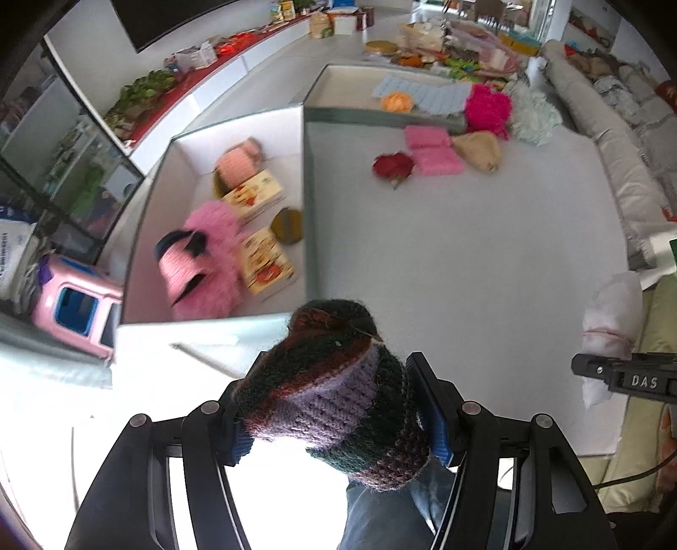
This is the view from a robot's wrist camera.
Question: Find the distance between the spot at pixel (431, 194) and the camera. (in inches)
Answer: 13.0

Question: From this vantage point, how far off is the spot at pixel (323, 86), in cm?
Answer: 42.4

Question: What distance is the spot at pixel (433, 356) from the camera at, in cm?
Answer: 26.5

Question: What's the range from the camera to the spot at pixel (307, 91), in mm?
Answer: 428

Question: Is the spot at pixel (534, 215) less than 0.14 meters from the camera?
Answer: No

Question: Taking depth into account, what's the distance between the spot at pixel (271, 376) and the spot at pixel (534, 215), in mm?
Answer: 426

